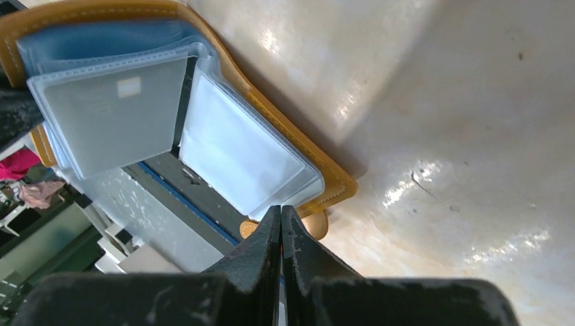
Input: Which is further off, pixel 118,234 or pixel 426,264?
Output: Pixel 118,234
Input: distance from camera to pixel 315,18?
Output: Approx. 3.7 inches
Input: Of pixel 445,240 and pixel 171,162, which one is farther from the camera?
Output: Pixel 171,162
Input: Guess how far pixel 222,12 is from the lens.
Output: Approx. 4.5 inches
Input: Guess how far pixel 95,76 is from the lens.
Output: Approx. 4.3 inches
Input: how far is pixel 118,234 from pixel 171,162 in real life
Output: Approx. 20.4 inches
